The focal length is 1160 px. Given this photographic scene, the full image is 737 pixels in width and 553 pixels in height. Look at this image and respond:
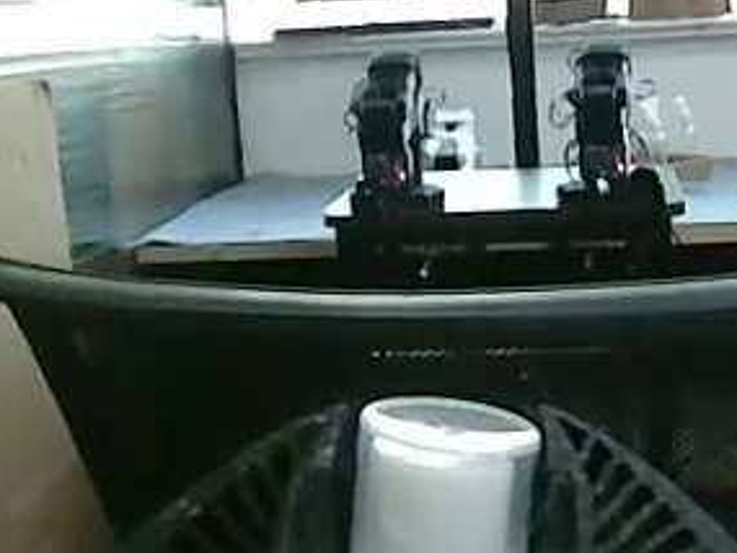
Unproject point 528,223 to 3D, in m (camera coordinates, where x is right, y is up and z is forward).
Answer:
(0.168, 0.056, 1.212)

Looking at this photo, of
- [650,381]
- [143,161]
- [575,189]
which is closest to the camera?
[650,381]

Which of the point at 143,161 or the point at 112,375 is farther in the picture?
the point at 143,161

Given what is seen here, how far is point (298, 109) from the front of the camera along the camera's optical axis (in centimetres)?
235.8

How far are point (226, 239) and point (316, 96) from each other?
0.596 m

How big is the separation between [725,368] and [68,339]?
37.2cm

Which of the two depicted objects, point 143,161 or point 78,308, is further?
point 143,161

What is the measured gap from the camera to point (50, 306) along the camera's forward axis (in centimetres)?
65.8

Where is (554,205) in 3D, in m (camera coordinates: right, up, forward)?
(0.195, 0.075, 1.213)

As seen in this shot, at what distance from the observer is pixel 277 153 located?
2.389m

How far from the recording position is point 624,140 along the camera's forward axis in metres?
1.187

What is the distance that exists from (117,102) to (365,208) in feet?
2.614

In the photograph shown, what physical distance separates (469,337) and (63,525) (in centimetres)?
128.3

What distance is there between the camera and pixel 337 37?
2.312m

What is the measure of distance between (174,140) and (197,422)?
1467mm

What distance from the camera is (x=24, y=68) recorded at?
1.692 m

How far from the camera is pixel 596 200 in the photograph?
1.186 metres

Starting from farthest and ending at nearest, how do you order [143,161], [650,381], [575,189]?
[143,161], [575,189], [650,381]

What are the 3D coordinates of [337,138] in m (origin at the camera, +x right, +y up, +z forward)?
(-0.061, 0.277, 2.352)

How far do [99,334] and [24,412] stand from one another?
3.324ft

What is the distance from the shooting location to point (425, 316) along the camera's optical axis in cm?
58.5

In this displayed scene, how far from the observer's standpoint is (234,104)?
92.91 inches
